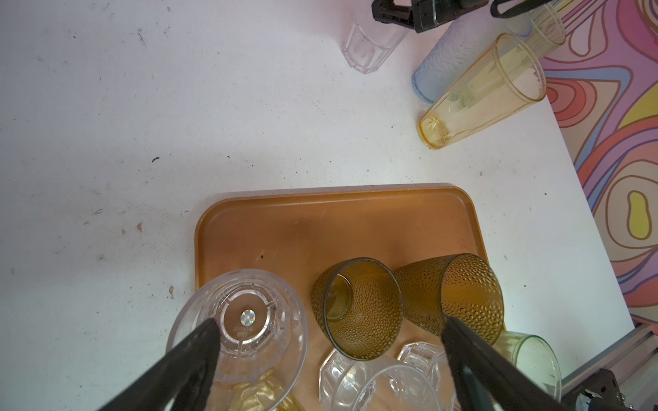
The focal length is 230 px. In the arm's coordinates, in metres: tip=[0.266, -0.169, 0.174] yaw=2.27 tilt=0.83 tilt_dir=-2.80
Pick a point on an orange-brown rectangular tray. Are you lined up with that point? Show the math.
Orange-brown rectangular tray: pixel (289, 236)
Where the gripper would land, going straight down: (286, 309)
Gap right in the picture: about 0.015 m
Gap up in the picture: about 0.063 m
Picture right, in the arm's axes = (cos(yaw), sin(yaw)) = (cos(2.27), sin(2.27)) = (-0.644, 0.765)
Picture up, in the arm's axes = (-sin(yaw), cos(yaw)) = (-0.765, -0.644)
Move = gap right * picture right + gap up * picture up = 0.015 * (-0.644, 0.765) + 0.063 * (-0.765, -0.644) = (-0.058, -0.029) m
Goal = tip + move = (0.266, -0.169) + (-0.058, -0.029) = (0.208, -0.198) m
Distance to move = sqrt((-0.058)^2 + (-0.029)^2) = 0.065 m
Lined up (within 0.02 m)? 0.065 >= 0.02, so no
